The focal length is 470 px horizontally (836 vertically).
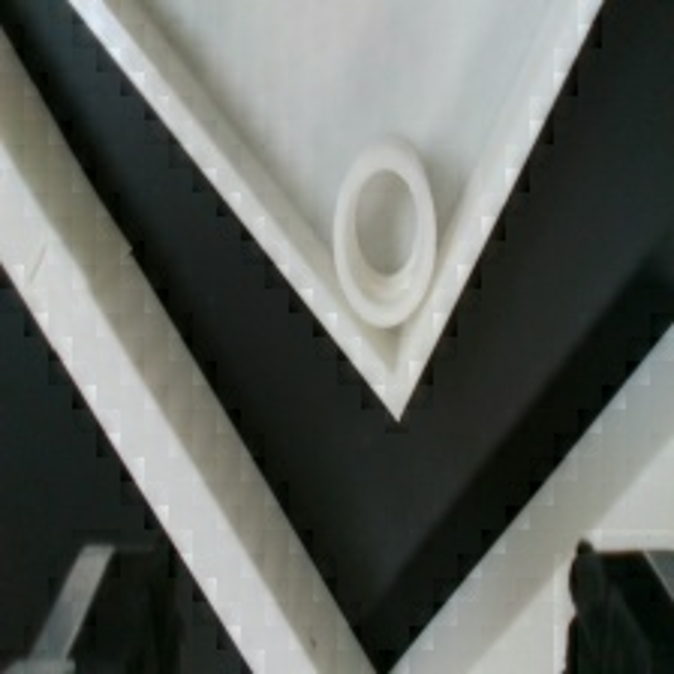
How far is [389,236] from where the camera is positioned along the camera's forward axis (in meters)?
0.18

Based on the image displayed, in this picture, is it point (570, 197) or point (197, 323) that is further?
point (197, 323)

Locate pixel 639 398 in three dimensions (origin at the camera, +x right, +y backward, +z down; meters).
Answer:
(0.104, -0.167, 0.013)

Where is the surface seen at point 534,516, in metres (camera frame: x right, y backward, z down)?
(0.071, -0.177, 0.039)

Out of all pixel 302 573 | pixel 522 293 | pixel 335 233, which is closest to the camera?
pixel 335 233

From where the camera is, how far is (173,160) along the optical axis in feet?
0.60

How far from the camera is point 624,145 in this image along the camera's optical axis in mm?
163

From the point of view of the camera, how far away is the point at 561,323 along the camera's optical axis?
176mm

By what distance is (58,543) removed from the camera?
219mm

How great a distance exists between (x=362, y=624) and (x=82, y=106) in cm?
16.4

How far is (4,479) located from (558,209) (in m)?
0.24

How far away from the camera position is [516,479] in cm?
18.8

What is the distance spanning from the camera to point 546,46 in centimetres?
14.5

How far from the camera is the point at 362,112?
170 mm

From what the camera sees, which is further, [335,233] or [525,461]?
[525,461]

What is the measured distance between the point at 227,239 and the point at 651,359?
159 mm

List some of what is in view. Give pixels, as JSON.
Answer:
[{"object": "round ring socket", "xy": [386, 233]}]

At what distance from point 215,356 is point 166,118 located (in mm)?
61
